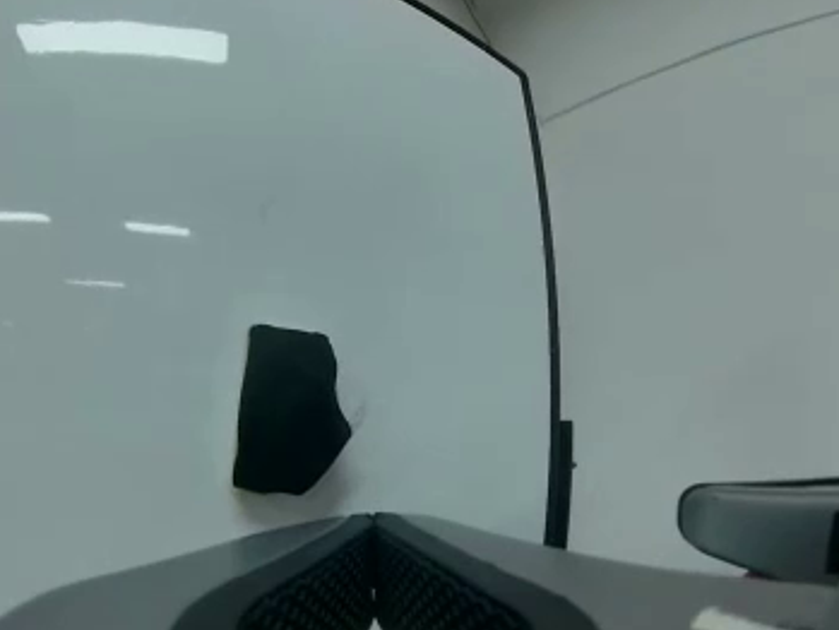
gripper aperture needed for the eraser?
2.8 in
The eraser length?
4.1 in
